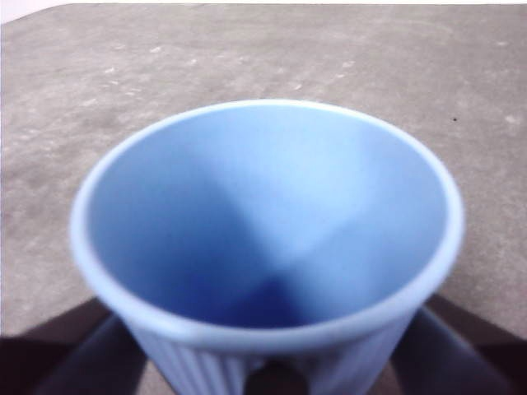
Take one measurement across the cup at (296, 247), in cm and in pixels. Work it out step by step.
Physical size: about 6.8 cm
Opposite edges: (71, 247), (459, 247)
Apparent size = 459 - 71 = 388 px
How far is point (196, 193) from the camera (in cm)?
11.0
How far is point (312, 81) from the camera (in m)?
0.363
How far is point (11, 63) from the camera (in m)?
0.514
